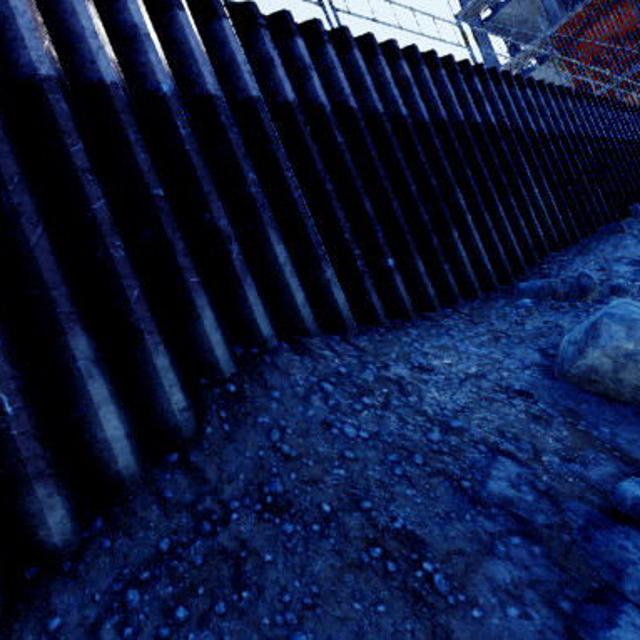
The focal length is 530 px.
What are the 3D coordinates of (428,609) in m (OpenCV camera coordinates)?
(0.62, 1.64, 2.89)

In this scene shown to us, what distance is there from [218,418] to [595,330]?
3166 mm

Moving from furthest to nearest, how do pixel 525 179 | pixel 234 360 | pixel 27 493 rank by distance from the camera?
1. pixel 525 179
2. pixel 234 360
3. pixel 27 493

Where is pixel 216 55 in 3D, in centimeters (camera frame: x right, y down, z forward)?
(-103, -273, 593)

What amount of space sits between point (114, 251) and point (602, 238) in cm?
895

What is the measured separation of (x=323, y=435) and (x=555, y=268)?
228 inches

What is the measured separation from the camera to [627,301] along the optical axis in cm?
465

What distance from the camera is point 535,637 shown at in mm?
2687

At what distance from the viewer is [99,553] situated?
348cm

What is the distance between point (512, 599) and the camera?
289 centimetres

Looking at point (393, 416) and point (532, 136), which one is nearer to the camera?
point (393, 416)

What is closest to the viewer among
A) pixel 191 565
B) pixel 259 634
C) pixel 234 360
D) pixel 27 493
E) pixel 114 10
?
pixel 259 634

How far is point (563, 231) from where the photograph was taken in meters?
9.47

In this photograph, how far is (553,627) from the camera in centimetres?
273

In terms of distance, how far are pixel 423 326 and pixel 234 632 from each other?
3.79 meters

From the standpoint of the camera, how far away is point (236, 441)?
4.11 metres

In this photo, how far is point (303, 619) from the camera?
9.65 ft

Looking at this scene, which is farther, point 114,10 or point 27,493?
point 114,10

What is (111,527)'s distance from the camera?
3629 millimetres

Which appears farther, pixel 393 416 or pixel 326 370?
pixel 326 370

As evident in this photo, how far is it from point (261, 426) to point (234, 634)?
1.55m

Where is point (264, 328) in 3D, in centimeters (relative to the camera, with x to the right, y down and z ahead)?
(-47, 9, 495)

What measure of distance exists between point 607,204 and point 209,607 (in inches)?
464
